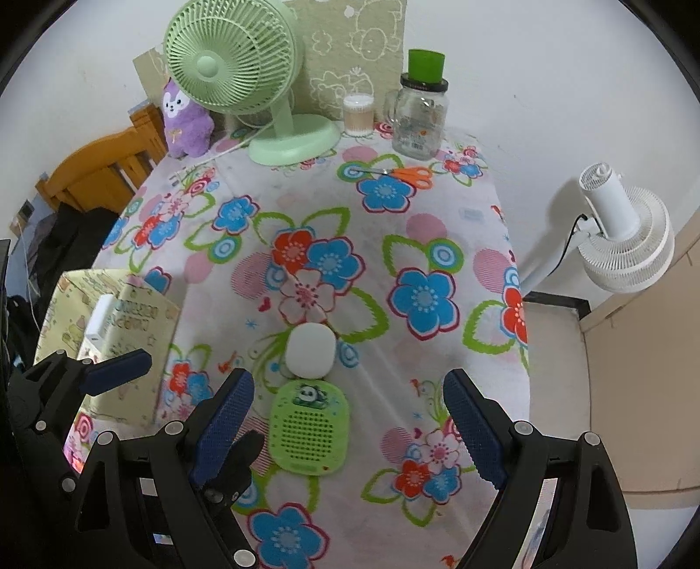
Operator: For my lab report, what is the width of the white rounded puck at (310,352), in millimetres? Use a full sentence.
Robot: The estimated width of the white rounded puck at (310,352) is 48 mm.
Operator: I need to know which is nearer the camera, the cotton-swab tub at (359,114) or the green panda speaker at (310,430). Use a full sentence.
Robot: When the cotton-swab tub at (359,114) and the green panda speaker at (310,430) are compared by distance to the camera, the closer is the green panda speaker.
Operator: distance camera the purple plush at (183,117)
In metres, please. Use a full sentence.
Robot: In this image, the depth of the purple plush at (183,117) is roughly 0.376 m.
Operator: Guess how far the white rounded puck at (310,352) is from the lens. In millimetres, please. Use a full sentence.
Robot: Seen from the camera, the white rounded puck at (310,352) lies at a depth of 250 mm.
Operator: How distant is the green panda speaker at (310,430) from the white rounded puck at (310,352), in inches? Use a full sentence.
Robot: The green panda speaker at (310,430) lies at a distance from the white rounded puck at (310,352) of about 2.9 in.
